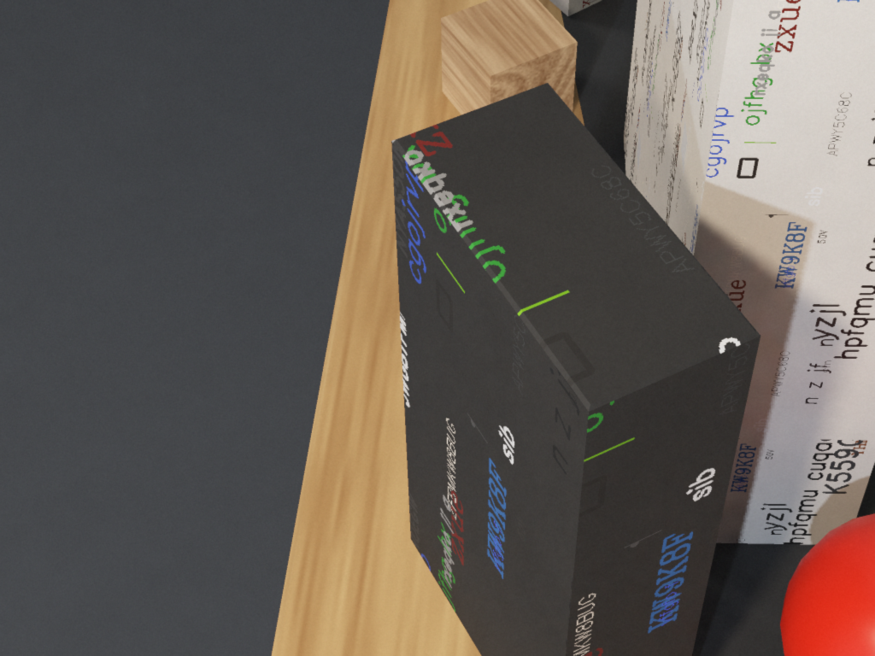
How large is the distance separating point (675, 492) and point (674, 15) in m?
0.136

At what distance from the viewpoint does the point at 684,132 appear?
39.8 cm

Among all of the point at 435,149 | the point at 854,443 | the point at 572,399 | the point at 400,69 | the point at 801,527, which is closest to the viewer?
the point at 572,399

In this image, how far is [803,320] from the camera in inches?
15.49

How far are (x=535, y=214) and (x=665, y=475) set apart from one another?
0.059 m

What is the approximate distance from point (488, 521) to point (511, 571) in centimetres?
1.3

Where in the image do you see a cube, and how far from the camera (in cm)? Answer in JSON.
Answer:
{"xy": [504, 53], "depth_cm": 55.3}

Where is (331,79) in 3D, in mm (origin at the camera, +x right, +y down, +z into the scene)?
(-121, -285, 1917)

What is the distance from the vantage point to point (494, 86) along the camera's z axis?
21.70 inches

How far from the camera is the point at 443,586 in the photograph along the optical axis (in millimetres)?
458

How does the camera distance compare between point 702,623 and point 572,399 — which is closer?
point 572,399

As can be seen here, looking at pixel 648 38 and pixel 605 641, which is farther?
pixel 648 38

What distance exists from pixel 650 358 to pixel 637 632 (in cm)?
9.9

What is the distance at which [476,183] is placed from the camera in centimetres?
34.2

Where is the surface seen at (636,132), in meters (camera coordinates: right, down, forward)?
(0.063, -0.062, 0.526)

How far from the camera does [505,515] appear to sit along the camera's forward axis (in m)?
0.379

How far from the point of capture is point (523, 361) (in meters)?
0.328

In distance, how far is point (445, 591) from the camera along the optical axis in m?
0.458
